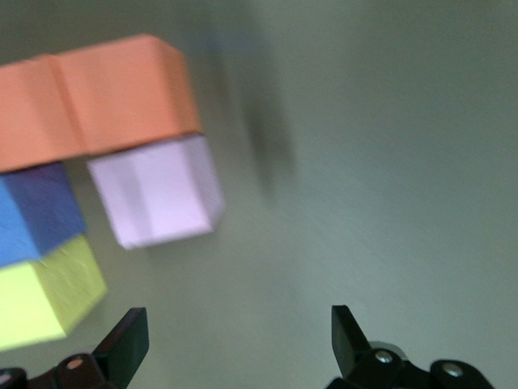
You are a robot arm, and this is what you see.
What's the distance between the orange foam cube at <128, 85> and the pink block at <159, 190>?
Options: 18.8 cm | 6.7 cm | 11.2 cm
6.7 cm
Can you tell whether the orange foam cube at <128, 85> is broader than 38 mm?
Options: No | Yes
Yes
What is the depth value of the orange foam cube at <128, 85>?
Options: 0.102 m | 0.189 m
0.189 m
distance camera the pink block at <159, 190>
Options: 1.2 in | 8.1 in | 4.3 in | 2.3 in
8.1 in
